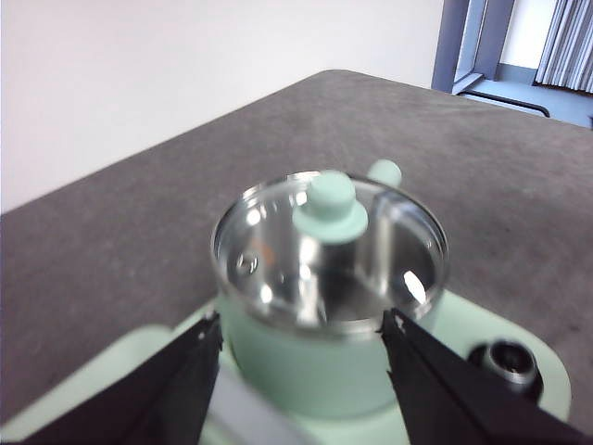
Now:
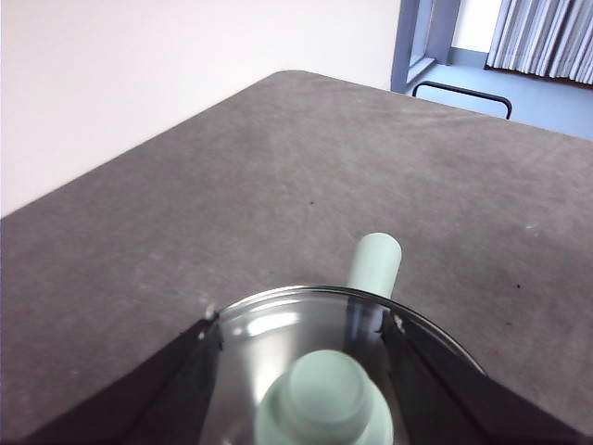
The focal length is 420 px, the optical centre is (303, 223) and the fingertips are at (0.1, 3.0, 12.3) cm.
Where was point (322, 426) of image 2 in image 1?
[328, 204]
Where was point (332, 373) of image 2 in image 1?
[335, 183]
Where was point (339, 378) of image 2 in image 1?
[339, 185]
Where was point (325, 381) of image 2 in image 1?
[331, 185]
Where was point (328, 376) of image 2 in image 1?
[332, 183]
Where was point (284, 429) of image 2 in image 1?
[309, 211]
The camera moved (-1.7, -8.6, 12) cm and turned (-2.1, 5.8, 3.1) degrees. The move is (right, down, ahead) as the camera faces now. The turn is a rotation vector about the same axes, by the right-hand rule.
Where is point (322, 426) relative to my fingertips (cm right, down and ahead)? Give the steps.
Match in image 1: (328, 204)
Lens distortion: small
Corrected for the turn = (328, 204) rotated by (2.1, -5.8, -3.1) degrees = (284, 188)
Disparity in y = 188 - 426 = -238 px
Pixels from centre = 188 - 223 = -35 px
Depth = (focal length * move down - pixels from centre * move ahead) / disparity = (420 * (-8.6) - (-35) * 12) / (-238) = (-3612 - (-420)) / (-238) = -3192 / (-238) = 13.4 cm
Right of the camera = (x - centre x) * depth / focal length = (322 - 303) * 13.4 / 420 = 0.6 cm
Down from the camera = (y - centre y) * depth / focal length = (426 - 223) * 13.4 / 420 = 6.5 cm
From the fingertips = (right, down, depth) - fingertips = (0.6, 6.5, 13.4) - (0.1, 3.0, 12.3) = (0.5, 3.5, 1.1) cm
Between the fingers? no
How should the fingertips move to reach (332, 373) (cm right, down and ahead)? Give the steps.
Match in image 1: (335, 183)
Lens distortion: small
Corrected for the turn = (335, 183) rotated by (2.1, -5.8, -3.1) degrees = (290, 167)
Disparity in y = 167 - 373 = -206 px
Pixels from centre = 167 - 223 = -56 px
Depth = (focal length * move down - pixels from centre * move ahead) / disparity = (420 * (-8.6) - (-56) * 12) / (-206) = (-3612 - (-672)) / (-206) = -2940 / (-206) = 14.3 cm
Right of the camera = (x - centre x) * depth / focal length = (332 - 303) * 14.3 / 420 = 1.0 cm
Down from the camera = (y - centre y) * depth / focal length = (373 - 223) * 14.3 / 420 = 5.1 cm
From the fingertips = (right, down, depth) - fingertips = (1.0, 5.1, 14.3) - (0.1, 3.0, 12.3) = (0.9, 2.1, 2.0) cm
Between the fingers? no
